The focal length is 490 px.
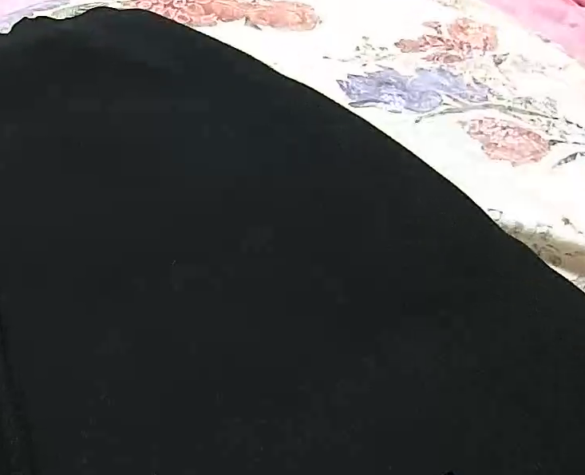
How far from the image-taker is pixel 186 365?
116 millimetres

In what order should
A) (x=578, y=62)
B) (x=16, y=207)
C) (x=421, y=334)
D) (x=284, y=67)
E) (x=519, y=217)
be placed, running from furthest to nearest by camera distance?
(x=578, y=62) > (x=284, y=67) > (x=519, y=217) > (x=16, y=207) > (x=421, y=334)

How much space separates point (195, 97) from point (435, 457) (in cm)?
16.3

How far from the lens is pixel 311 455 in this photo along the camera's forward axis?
0.336ft

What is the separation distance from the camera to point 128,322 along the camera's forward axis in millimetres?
124

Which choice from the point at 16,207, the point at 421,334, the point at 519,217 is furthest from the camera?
the point at 519,217

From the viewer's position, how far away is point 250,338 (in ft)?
0.403

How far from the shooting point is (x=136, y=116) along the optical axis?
191mm

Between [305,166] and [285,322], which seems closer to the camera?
[285,322]

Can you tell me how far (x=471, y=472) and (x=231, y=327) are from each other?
0.070m

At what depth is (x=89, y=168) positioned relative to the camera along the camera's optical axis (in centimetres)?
16.7

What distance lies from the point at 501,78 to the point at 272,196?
0.270m

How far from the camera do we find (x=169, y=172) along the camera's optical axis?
16.6 centimetres

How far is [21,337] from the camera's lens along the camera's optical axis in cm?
11.8

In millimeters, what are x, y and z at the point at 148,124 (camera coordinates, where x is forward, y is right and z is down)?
(186, -55, -47)

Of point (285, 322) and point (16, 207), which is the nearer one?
point (285, 322)

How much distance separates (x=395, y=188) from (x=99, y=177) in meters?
0.101

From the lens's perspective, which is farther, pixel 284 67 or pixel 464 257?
pixel 284 67

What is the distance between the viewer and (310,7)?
1.307 ft

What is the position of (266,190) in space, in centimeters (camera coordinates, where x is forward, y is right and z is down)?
(16.1, -0.8, -1.5)

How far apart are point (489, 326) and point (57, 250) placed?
0.130 m

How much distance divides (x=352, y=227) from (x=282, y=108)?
6.8cm

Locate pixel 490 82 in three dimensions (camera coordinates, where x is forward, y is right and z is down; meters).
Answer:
(0.330, 0.146, -0.119)
